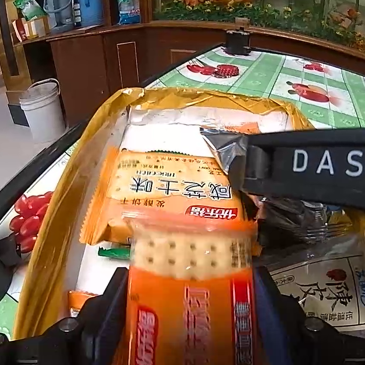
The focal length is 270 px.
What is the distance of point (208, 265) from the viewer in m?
0.108

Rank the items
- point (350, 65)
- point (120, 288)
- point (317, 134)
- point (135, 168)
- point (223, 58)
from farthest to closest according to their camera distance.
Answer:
point (350, 65) > point (223, 58) > point (135, 168) > point (120, 288) > point (317, 134)

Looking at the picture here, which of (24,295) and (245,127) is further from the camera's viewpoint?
(245,127)

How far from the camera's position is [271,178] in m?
0.075

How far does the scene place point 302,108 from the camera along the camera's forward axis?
33.6 centimetres

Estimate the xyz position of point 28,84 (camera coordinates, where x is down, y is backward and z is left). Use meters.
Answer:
(-0.770, -1.690, 1.167)

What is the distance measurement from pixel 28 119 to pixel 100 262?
73.07 inches

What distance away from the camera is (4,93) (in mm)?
2756

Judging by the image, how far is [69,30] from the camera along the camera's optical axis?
1306 mm

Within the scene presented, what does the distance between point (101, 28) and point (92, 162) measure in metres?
1.420

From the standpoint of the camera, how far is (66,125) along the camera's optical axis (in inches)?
70.44

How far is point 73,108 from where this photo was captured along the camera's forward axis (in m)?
1.587

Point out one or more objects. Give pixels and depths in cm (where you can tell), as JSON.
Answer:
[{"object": "orange biscuit pack", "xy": [169, 197], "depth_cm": 14.8}, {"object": "white bucket", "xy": [42, 111], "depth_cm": 158.3}, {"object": "orange cracker pack", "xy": [191, 335], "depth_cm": 8.8}, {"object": "yellow-rimmed tray", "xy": [49, 231], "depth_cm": 12.6}, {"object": "white label", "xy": [329, 292]}]

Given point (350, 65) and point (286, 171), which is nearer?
point (286, 171)

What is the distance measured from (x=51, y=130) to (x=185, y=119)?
5.649 feet

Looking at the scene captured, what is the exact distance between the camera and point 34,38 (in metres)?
1.373

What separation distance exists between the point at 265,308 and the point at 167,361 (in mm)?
42

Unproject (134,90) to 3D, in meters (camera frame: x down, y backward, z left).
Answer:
(-0.094, -0.255, 0.049)
